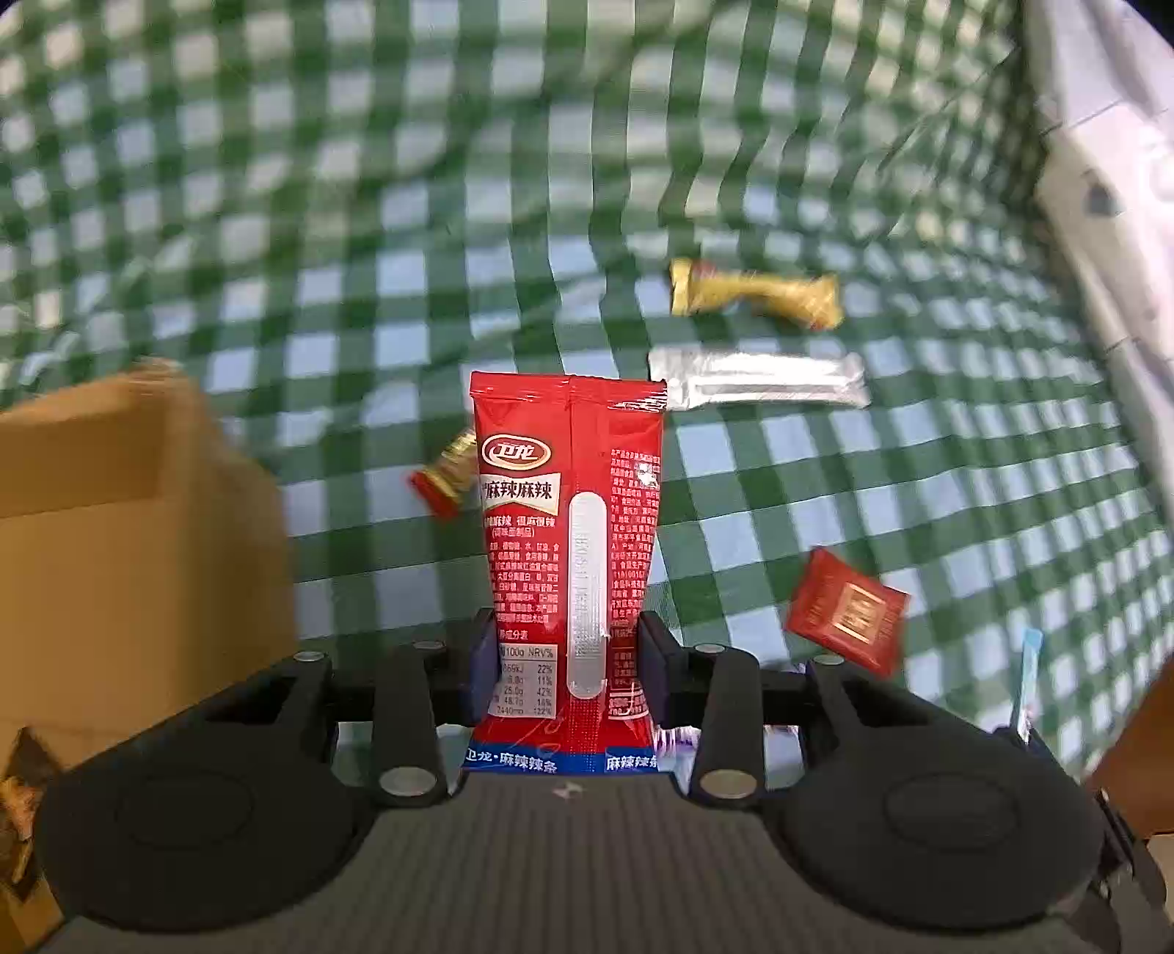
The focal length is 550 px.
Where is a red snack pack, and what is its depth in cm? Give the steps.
Location: (569, 459)
Opposite edges: (490, 571), (646, 576)
Size in pixels = √((646 - 490)² + (576 - 571)²) = 156 px
Actual size ≈ 4.2 cm
Distance from the camera = focal length · actual size / size in pixels = 550 · 4.2 / 156 = 14.8 cm
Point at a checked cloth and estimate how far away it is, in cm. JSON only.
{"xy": [336, 207], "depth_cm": 31.0}
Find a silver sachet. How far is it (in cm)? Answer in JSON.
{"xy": [698, 376], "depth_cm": 33.4}
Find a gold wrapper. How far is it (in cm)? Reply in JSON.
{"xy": [808, 303], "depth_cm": 33.5}
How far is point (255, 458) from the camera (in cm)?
28.6
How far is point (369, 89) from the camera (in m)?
0.284
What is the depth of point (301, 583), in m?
0.269
